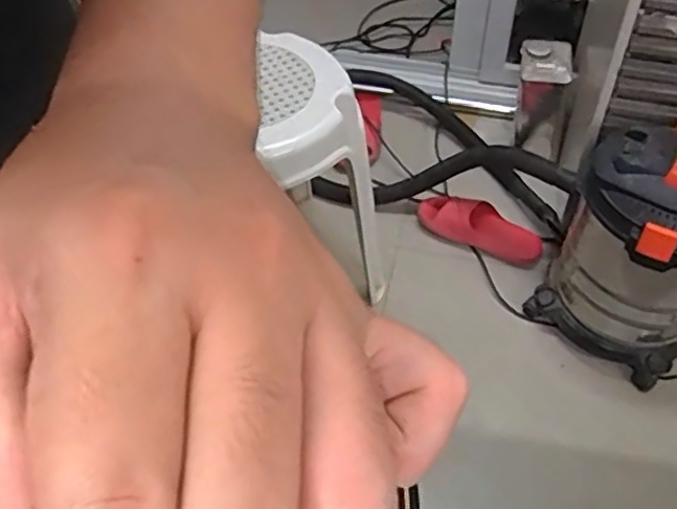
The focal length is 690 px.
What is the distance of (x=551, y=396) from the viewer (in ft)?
3.93

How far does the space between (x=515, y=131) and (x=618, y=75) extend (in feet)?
1.47

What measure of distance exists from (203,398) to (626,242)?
0.96 m

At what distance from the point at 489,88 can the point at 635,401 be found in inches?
32.29

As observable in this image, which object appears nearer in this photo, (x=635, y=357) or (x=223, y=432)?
(x=223, y=432)

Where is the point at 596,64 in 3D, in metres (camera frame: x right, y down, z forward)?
(0.549, -0.403, 1.397)

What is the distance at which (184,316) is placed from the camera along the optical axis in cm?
12.6

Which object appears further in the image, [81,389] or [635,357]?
[635,357]

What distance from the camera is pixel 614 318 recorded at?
1.10 metres

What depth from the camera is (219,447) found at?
0.12 meters

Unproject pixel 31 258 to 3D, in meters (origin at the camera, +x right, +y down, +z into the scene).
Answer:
(-0.056, 0.000, 0.132)

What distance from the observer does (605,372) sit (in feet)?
3.86

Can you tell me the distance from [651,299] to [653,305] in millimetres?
19

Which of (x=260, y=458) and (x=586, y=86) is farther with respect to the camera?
(x=586, y=86)

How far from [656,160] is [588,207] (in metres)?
0.12

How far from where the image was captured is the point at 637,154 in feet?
3.29

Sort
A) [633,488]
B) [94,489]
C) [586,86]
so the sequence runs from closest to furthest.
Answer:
[94,489]
[633,488]
[586,86]

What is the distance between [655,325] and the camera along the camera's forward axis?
1074mm

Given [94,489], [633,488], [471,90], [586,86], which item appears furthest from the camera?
[471,90]

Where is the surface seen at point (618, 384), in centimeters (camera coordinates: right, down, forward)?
(48.5, 22.6, 116.3)

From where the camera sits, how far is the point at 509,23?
1539 mm

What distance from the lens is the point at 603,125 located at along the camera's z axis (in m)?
1.17

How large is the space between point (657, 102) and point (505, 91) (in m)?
0.51
